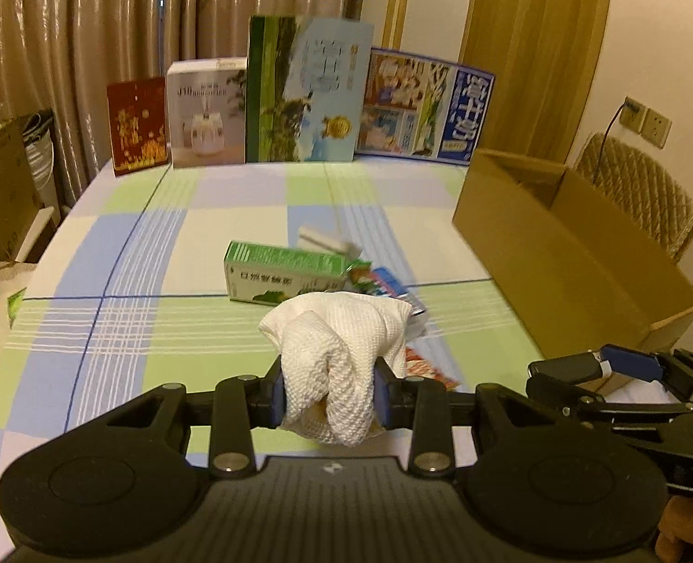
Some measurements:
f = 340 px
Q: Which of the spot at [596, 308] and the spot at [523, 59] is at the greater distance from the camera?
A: The spot at [523, 59]
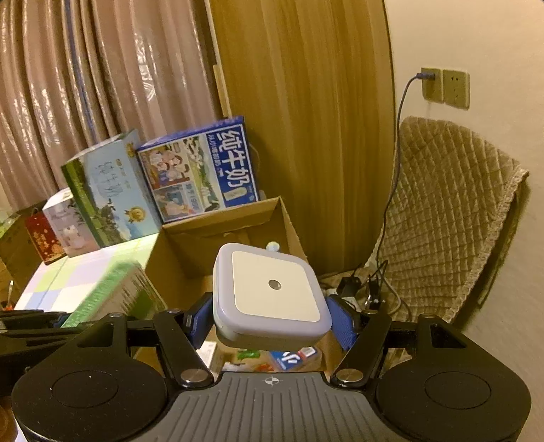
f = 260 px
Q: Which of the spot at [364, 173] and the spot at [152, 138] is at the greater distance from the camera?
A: The spot at [152, 138]
